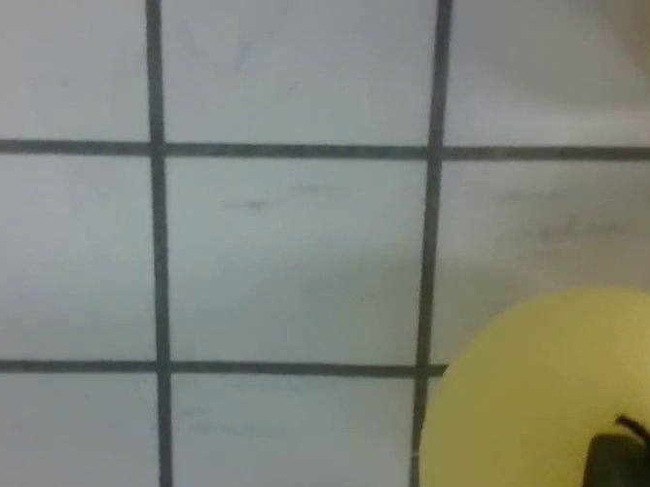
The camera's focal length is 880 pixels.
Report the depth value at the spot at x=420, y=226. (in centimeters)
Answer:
15.8
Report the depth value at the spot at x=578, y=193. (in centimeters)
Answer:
15.8
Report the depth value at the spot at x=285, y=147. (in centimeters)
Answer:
15.5
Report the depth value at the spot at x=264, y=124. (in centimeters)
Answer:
15.4
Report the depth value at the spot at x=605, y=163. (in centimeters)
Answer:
15.7
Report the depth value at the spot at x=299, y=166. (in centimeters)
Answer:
15.6
